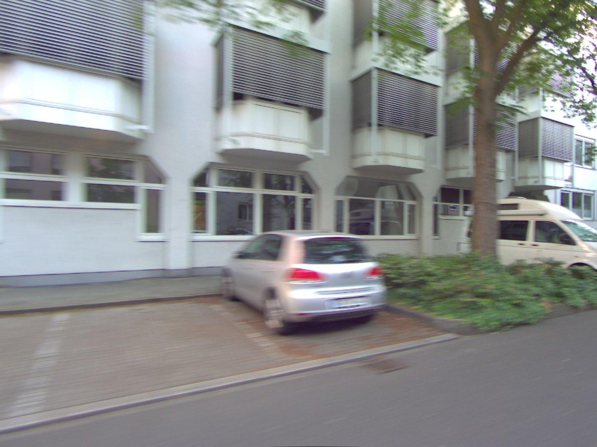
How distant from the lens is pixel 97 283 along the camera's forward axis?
8764 millimetres

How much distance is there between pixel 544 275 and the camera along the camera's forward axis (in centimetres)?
729

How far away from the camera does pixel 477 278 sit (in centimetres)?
586

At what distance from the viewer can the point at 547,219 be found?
9.72m

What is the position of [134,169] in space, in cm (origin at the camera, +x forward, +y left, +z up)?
(975, 423, 135)

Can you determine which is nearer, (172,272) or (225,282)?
(225,282)

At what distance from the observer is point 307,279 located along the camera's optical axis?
5057mm

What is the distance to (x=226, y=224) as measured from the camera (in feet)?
66.8

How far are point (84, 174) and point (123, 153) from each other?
3.30ft

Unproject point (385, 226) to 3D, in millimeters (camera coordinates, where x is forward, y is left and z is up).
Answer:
(15644, -3747, -119)

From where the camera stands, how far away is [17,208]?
28.2 feet

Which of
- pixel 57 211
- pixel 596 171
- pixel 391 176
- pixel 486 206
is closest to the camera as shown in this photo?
pixel 486 206

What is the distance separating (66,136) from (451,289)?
352 inches

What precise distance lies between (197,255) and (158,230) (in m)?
1.21

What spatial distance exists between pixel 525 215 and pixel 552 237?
125 cm

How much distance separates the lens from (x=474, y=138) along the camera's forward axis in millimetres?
7343

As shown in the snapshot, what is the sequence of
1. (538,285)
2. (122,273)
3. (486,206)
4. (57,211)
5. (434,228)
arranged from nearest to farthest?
(538,285) → (486,206) → (57,211) → (122,273) → (434,228)

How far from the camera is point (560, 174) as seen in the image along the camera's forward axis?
1695cm

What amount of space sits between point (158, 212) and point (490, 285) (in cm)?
802

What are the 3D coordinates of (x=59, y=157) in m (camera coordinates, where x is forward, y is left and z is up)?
(9.05, 5.68, 1.51)

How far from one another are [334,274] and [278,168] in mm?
7015

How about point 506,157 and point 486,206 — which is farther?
point 506,157

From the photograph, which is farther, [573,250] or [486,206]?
[573,250]
